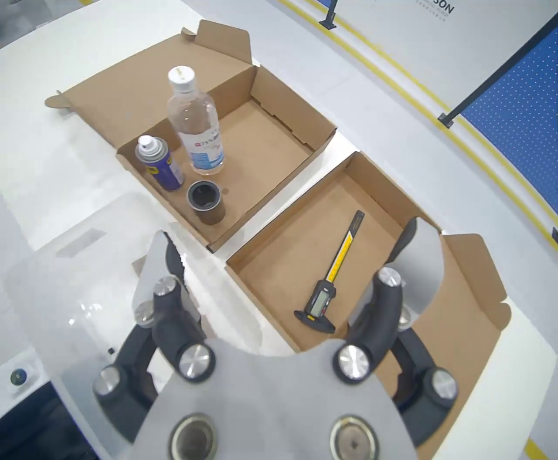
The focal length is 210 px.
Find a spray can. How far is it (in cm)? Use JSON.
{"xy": [151, 150], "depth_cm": 28.1}
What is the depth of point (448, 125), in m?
1.77
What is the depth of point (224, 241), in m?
0.34
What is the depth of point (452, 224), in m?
1.47
